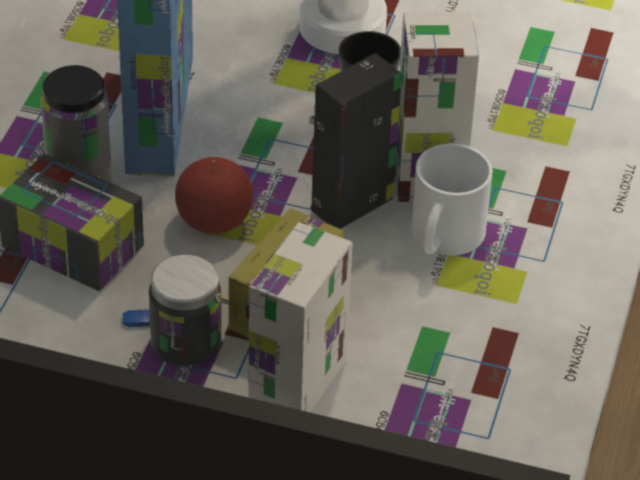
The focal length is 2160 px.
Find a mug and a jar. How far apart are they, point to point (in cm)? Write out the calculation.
Mug: pixel (451, 199), depth ≈ 223.0 cm
Jar: pixel (185, 310), depth ≈ 210.6 cm
Gap in the image plane ≈ 28.9 cm
Depth gap = 223.0 − 210.6 = 12.4 cm
Straight-line distance = √(gap in the image plane² + depth gap²) = √(28.9² + 12.4²) = 31.4 cm
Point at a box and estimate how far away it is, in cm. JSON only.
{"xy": [299, 319], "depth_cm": 200.6}
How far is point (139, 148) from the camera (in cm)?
233.5
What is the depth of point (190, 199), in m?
2.252
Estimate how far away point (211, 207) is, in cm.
224.7
